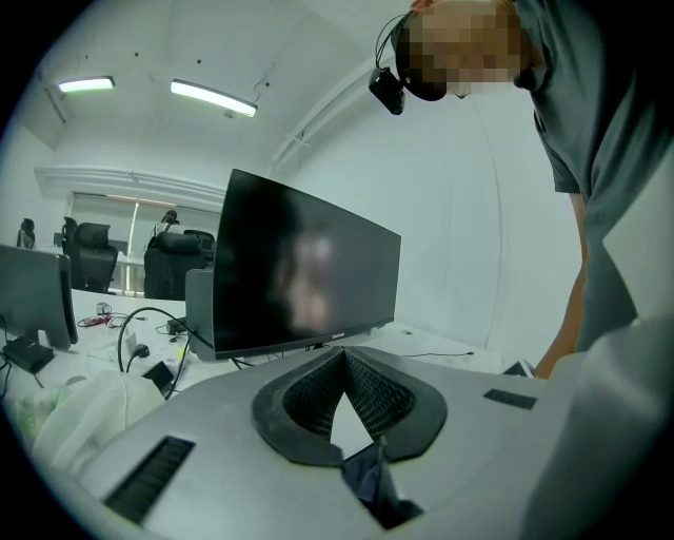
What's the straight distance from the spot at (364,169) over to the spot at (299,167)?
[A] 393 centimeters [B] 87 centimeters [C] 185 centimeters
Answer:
[C]
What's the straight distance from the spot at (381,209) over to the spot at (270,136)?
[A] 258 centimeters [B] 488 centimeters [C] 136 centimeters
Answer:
[A]
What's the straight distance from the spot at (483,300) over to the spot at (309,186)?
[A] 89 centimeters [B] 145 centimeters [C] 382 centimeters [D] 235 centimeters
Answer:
[D]
